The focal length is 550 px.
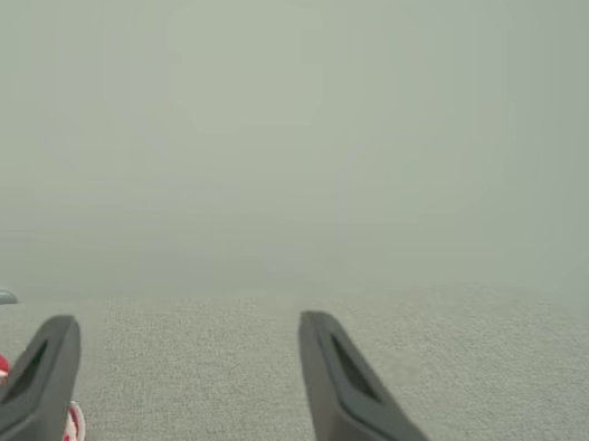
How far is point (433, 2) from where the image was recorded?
0.743 metres

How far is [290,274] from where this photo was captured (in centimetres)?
81.3

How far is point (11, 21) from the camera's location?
618mm

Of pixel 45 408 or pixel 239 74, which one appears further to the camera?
pixel 239 74

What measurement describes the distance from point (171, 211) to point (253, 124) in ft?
0.510

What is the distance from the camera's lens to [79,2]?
24.91 inches

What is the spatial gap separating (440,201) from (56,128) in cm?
53.2

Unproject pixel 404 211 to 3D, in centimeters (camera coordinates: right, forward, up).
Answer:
(14.8, 82.6, 0.9)

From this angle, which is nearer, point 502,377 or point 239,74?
point 502,377

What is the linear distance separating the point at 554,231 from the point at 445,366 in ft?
1.903

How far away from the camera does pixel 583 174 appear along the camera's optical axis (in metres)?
0.881

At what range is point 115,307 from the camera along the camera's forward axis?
0.442 meters

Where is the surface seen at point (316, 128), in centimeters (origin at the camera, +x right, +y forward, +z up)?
(2.6, 75.5, 11.7)

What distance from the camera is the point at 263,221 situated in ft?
2.550

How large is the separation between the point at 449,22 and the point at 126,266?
1.685ft

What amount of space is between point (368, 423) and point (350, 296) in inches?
16.38

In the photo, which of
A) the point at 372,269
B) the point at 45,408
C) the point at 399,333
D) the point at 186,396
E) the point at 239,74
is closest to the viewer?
the point at 45,408

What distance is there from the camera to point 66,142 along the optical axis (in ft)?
2.214

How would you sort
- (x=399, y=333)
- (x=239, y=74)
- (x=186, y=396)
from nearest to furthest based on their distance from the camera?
(x=186, y=396)
(x=399, y=333)
(x=239, y=74)

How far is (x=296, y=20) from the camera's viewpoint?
2.314 ft

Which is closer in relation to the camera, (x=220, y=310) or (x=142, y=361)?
(x=142, y=361)

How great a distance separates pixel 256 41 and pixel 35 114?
28.7 cm

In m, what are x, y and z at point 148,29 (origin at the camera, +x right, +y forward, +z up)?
(-0.173, 0.662, 0.228)
